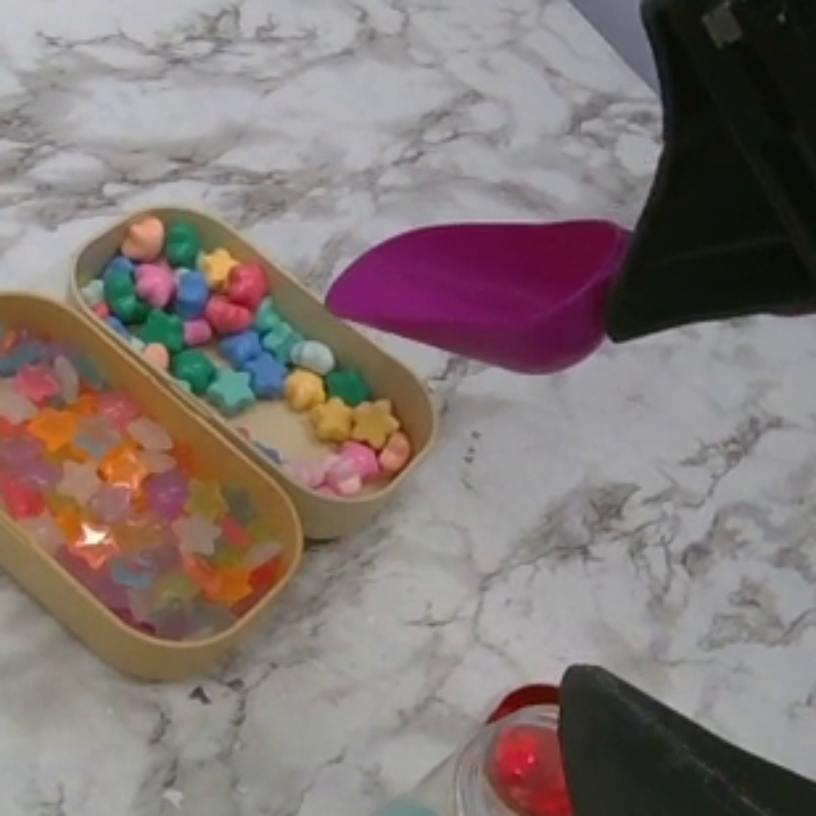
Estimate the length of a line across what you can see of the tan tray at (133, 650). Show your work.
Physical span ≈ 11.0 cm
Edges: (3, 566), (166, 383)
Apparent span = sqrt((166 - 3)^2 + (566 - 383)^2) = 245 px
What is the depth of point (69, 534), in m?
0.435
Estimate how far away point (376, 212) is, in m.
0.637
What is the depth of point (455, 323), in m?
0.380
